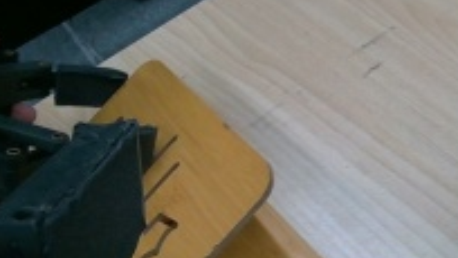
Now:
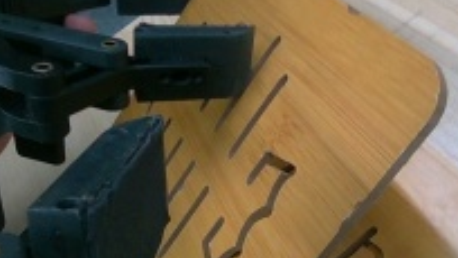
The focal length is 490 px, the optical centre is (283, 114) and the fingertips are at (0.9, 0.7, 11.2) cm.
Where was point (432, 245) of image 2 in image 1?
out of view
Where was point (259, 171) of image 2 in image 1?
[152, 225]
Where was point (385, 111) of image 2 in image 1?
[237, 190]
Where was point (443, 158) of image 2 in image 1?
[280, 217]
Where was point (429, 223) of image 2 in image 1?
out of view
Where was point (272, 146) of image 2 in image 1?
[164, 209]
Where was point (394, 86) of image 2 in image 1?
[244, 175]
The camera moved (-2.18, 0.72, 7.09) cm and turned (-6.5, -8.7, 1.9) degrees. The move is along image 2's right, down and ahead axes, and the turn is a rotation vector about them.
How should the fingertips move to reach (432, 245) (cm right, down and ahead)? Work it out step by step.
Same point in image 1: out of view, so can't triangulate
Depth ≈ 16.6 cm
Right of the camera = (x − centre x) × depth ÷ focal length = (432 − 283) × 16.6 ÷ 490 = 5.0 cm
Down from the camera = (y − centre y) × depth ÷ focal length = (245 − 114) × 16.6 ÷ 490 = 4.4 cm
From the fingertips = (right, down, depth) − fingertips = (5.0, 4.4, 16.6) − (0.9, 0.7, 11.2) = (4.1, 3.7, 5.4) cm
Between the fingers? no
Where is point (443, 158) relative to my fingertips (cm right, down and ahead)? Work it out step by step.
Same point in image 1: (280, 217)
Lens distortion: small
Corrected for the turn = (280, 217) rotated by (6.5, 8.7, -1.9) degrees = (357, 160)
Parallax in x = 357 − 443 = -86 px
Pixels from centre = 357 − 283 = 74 px
Depth = (focal length × move right − pixels from centre × move ahead) ÷ parallax = (490 × (-2.18) − 74 × 7.09) ÷ (-86) = (-1068.2 − 524.66) ÷ (-86) = -1592.86 ÷ (-86) = 18.5 cm
Right of the camera = (x − centre x) × depth ÷ focal length = (443 − 283) × 18.5 ÷ 490 = 6.0 cm
Down from the camera = (y − centre y) × depth ÷ focal length = (158 − 114) × 18.5 ÷ 490 = 1.7 cm
From the fingertips = (right, down, depth) − fingertips = (6.0, 1.7, 18.5) − (0.9, 0.7, 11.2) = (5.1, 1.0, 7.3) cm
Between the fingers? no
